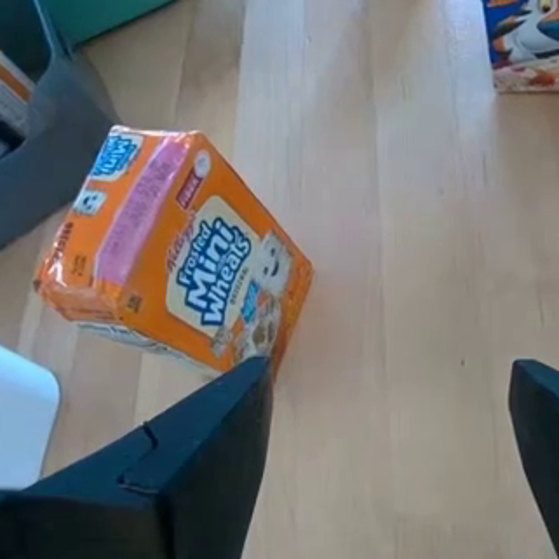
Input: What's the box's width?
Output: It's about 3 inches across.
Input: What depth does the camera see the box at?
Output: Depth: 8 inches.
